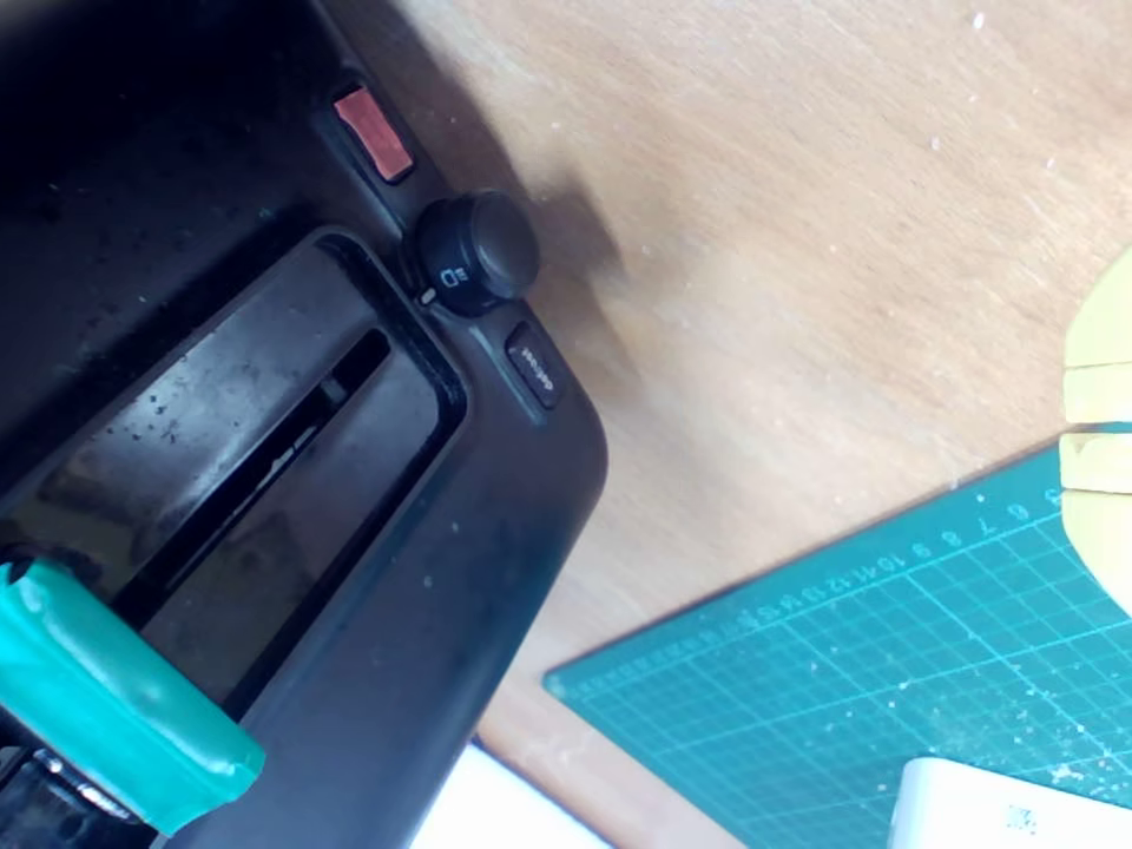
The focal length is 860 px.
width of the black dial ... 4 centimetres
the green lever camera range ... 16 centimetres
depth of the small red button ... 26 centimetres
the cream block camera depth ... 40 centimetres
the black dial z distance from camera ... 26 centimetres
